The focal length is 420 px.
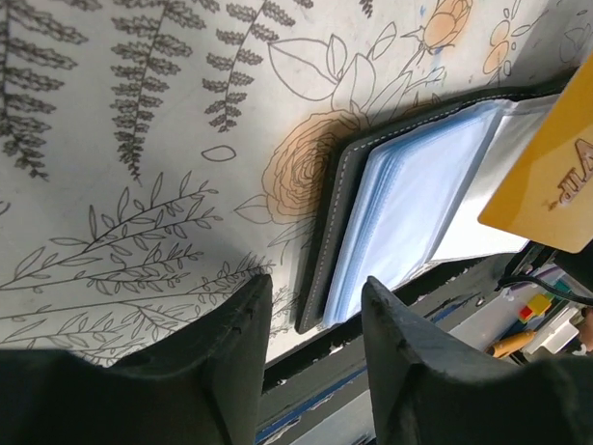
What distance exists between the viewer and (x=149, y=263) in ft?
0.37

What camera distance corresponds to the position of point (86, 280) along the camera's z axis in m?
0.10

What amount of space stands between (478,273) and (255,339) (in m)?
0.28

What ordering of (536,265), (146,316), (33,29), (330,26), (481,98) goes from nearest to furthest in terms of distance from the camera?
1. (33,29)
2. (330,26)
3. (146,316)
4. (481,98)
5. (536,265)

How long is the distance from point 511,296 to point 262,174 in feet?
1.66

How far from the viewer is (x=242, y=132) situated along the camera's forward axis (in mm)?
102

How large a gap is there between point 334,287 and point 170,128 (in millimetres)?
97

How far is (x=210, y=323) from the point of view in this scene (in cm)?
9.7

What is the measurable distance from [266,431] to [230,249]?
0.607 feet

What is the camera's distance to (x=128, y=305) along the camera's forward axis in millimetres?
118

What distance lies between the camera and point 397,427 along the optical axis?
0.07 meters

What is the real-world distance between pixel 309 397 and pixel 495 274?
0.21 metres

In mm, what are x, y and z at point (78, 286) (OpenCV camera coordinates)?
(-53, 16, 104)

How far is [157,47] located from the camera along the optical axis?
0.08m

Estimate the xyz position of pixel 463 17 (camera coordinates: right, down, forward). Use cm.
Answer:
(5.0, -6.1, 12.2)

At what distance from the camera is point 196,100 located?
90mm

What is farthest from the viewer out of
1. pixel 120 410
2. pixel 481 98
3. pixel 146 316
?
pixel 481 98

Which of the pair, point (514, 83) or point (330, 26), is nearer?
point (330, 26)

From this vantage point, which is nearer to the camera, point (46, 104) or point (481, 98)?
point (46, 104)

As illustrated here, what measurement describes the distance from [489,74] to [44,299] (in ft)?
0.52

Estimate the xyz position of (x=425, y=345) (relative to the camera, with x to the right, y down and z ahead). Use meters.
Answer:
(0.026, 0.024, 0.081)

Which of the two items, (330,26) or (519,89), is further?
(519,89)

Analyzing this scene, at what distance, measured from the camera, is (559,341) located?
125.2 centimetres
